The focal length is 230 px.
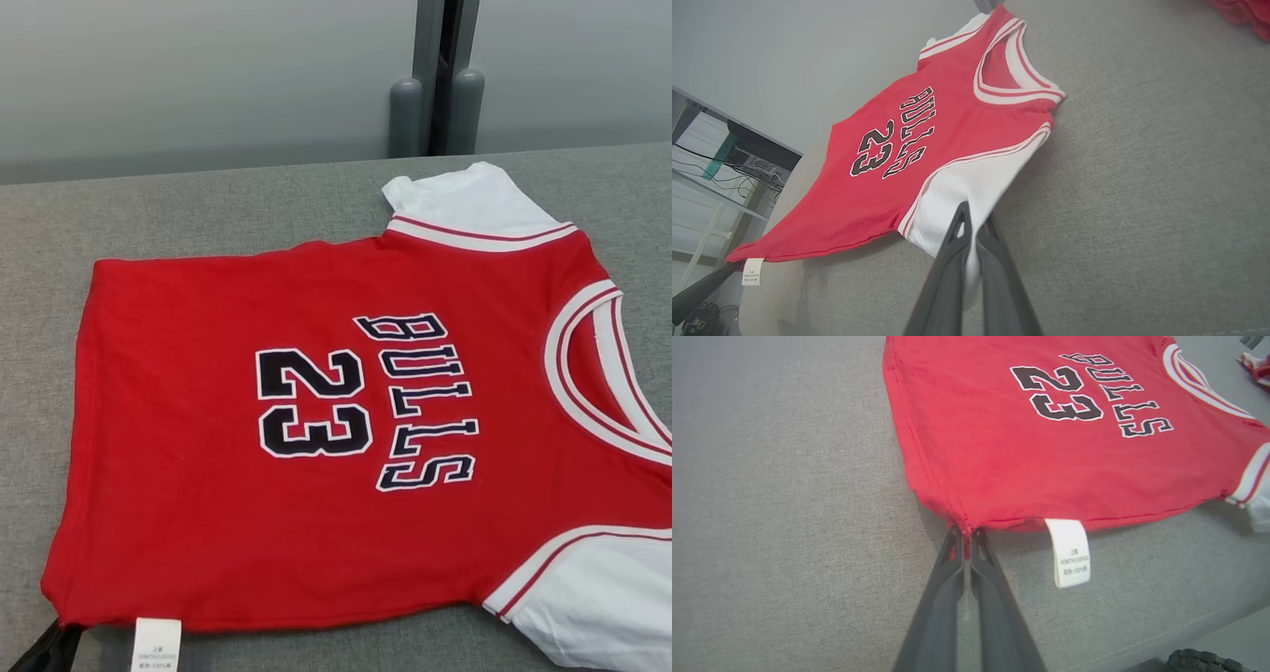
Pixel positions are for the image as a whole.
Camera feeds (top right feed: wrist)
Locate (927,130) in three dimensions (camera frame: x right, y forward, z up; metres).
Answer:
(-0.055, 0.292, 0.071)

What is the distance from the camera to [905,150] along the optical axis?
0.299 metres

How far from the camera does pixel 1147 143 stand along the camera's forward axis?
158 mm

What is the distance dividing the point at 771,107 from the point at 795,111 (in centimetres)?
8.6

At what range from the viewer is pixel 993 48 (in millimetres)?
297

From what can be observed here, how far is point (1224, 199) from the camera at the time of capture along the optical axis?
125 mm

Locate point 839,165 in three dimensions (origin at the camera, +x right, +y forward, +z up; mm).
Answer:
(-214, 376, 35)

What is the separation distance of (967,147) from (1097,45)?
0.158m

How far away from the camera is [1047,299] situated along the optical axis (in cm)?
15.4

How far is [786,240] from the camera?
0.875 ft

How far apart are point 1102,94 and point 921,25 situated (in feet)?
2.142

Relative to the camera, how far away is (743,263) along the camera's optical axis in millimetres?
274

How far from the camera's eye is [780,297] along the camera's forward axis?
0.335m

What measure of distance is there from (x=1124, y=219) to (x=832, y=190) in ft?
1.177

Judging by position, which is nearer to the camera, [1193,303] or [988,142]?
[1193,303]

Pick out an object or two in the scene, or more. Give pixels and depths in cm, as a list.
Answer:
- garment (858, 201): 28.4 cm

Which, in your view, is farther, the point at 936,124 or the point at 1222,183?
the point at 936,124

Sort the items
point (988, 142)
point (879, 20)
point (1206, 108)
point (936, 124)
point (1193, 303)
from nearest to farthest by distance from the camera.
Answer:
1. point (1193, 303)
2. point (1206, 108)
3. point (988, 142)
4. point (936, 124)
5. point (879, 20)
